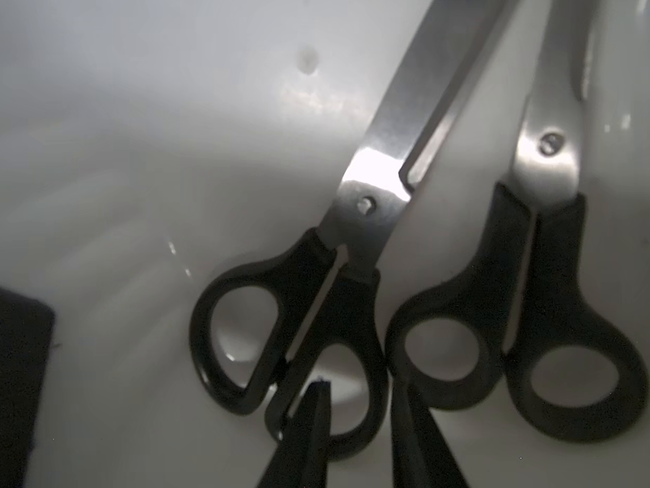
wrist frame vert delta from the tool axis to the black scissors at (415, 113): 6.5 cm up
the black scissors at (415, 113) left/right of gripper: Right
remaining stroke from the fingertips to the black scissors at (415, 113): 2.7 cm
